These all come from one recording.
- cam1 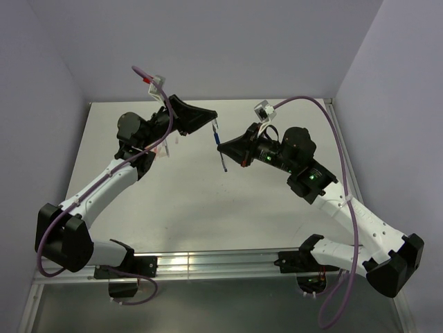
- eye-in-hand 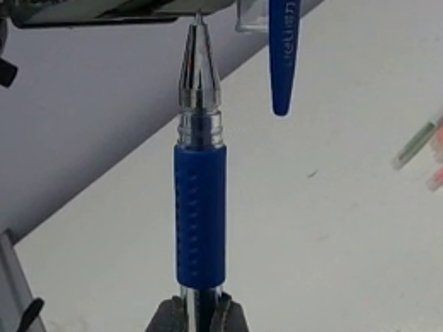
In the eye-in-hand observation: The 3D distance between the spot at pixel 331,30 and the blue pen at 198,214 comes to 68.7 centimetres.
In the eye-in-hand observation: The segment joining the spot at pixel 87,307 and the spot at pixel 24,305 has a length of 8.9 centimetres.
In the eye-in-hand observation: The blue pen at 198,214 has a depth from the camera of 13.4 centimetres.
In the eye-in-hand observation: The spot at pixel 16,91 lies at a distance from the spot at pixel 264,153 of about 28.2 centimetres.
